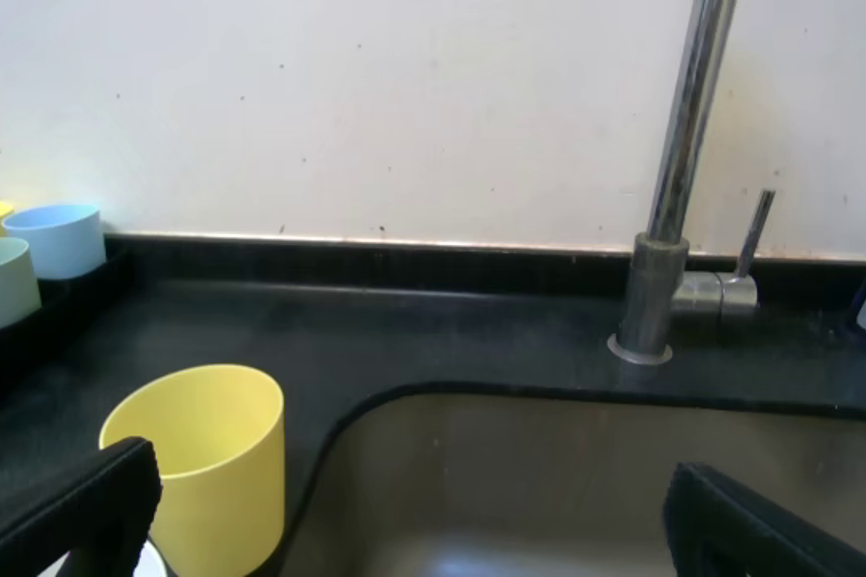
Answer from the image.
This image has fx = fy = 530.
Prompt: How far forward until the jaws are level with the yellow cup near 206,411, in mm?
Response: 133 millimeters ahead.

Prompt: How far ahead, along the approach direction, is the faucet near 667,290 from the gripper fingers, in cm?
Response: About 26.2 centimeters.

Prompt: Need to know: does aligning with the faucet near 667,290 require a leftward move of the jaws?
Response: No

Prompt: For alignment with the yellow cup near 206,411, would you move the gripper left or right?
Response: That's left.

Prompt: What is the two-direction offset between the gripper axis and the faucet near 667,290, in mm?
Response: It's 177 millimeters right and 98 millimeters down.

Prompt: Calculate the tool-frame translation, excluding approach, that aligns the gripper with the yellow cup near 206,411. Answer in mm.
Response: You'd move 106 millimeters left and 101 millimeters down.

